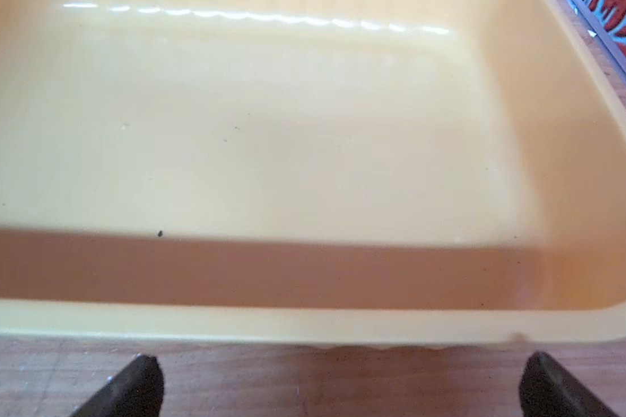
what's the forward distance to the yellow tray located at (170, 122) from the fingertips along the gripper's axis
(in inches)

5.9

Does the end effector have to travel left to line up with the yellow tray located at (170, 122)? (yes/no)

Yes

